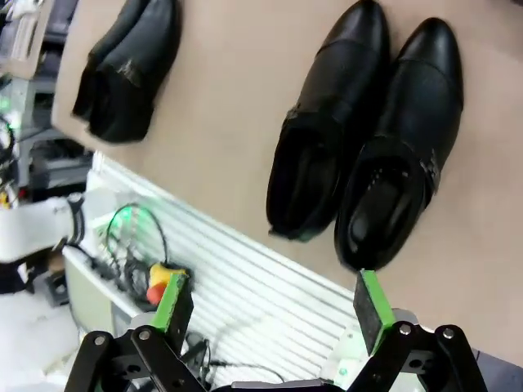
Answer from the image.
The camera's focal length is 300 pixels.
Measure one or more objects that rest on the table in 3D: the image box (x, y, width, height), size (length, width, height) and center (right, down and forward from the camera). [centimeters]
1. black leather shoe: [335, 18, 128, 252], [24.8, 7.5, 9.8], [14.1, -5.7, 24.6] cm

